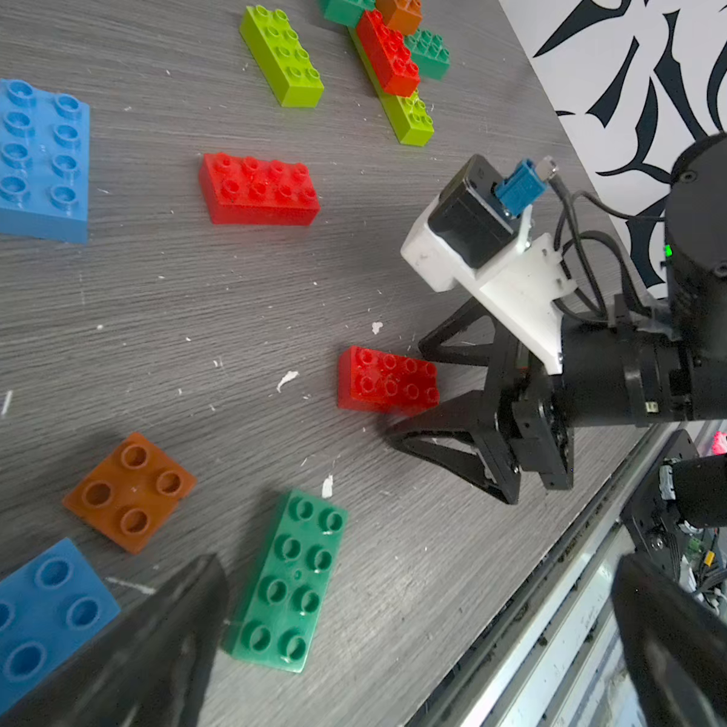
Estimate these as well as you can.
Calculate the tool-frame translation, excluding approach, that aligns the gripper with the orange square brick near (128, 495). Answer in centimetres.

left by 10.8 / down by 2.9

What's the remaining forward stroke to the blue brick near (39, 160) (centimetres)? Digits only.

13.1

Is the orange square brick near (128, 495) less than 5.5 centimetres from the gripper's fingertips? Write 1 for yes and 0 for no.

0

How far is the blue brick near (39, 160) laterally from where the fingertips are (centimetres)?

left by 16.3

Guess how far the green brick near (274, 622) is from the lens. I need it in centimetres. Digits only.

16.8

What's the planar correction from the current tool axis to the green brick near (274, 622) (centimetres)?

left by 5.7 / down by 8.2

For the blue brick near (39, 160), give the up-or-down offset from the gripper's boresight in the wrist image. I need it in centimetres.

up by 7.7

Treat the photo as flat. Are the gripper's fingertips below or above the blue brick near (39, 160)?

below

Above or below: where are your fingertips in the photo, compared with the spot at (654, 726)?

above

